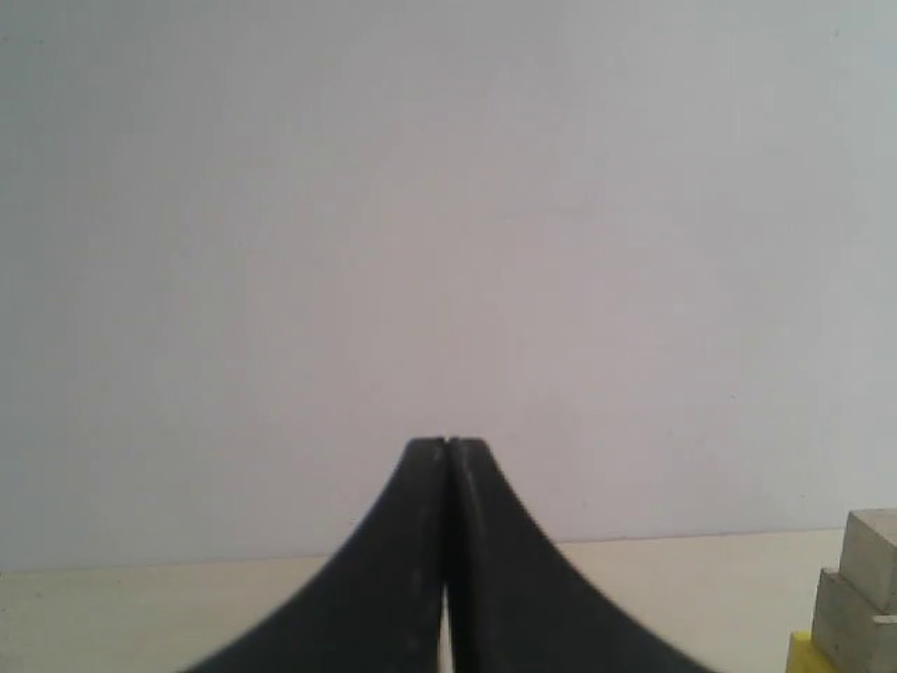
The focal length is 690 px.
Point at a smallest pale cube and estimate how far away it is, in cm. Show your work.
Location: (871, 536)
Edges: (868, 511), (868, 599)
Apparent size = 599 - 511 = 88 px
Real size ≈ 4.7 cm
Distance = focal length · real size / apparent size = 690 · 4.7 / 88 = 36.9 cm
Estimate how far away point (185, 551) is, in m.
0.697
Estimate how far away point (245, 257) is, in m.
0.648
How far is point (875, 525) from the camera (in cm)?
38.1
